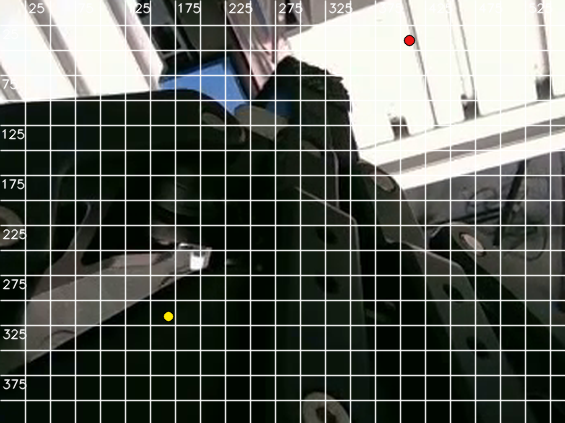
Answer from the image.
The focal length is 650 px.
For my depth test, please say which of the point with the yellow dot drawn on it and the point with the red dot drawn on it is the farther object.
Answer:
The point with the red dot drawn on it.
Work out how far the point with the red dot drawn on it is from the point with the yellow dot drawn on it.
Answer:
28.4 centimetres.
